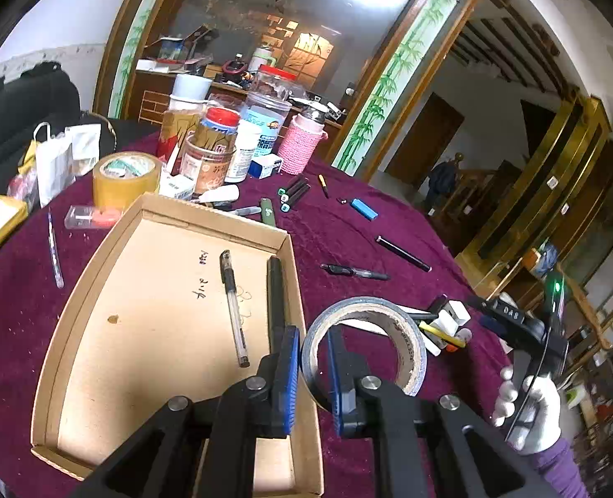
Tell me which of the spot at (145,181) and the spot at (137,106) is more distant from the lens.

The spot at (137,106)

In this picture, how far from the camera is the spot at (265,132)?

Approximately 486 millimetres

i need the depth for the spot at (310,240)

Approximately 410 millimetres

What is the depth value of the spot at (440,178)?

Approximately 2901 millimetres

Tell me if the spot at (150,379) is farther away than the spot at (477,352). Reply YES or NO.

NO

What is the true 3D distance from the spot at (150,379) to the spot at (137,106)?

Approximately 1452 millimetres

